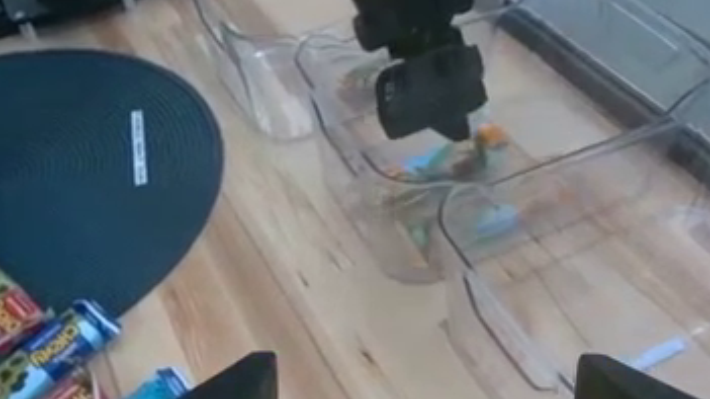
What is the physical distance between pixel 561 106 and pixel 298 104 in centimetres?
23.3

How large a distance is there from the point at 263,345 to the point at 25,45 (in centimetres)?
45.5

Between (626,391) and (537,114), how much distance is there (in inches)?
20.37

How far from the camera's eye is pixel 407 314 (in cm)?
43.8

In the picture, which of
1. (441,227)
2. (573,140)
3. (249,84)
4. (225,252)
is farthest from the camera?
(249,84)

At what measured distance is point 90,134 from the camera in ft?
1.902

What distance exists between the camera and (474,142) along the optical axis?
0.530 m

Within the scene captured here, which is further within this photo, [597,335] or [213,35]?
[213,35]

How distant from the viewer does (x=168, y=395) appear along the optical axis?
15.44 inches

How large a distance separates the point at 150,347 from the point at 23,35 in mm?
432

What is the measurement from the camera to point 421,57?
1.152 ft

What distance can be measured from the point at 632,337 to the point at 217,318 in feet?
0.902

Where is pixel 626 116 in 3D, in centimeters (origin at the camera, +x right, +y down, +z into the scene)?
(23.0, -7.0, 56.2)

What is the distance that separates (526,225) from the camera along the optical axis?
49.0 cm

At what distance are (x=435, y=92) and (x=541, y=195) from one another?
0.207 meters

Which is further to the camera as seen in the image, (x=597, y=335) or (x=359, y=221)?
(x=359, y=221)

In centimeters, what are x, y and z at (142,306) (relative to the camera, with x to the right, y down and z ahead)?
(-14.6, 7.4, 45.0)

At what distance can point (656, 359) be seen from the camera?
1.333 feet

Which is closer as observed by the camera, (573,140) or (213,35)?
(573,140)

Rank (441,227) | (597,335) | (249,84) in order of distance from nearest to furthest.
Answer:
(441,227) → (597,335) → (249,84)

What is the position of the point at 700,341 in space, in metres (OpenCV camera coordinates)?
(0.225, 0.092, 0.414)

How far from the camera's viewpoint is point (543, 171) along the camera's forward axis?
40.4cm

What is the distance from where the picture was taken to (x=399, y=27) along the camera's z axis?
14.52 inches
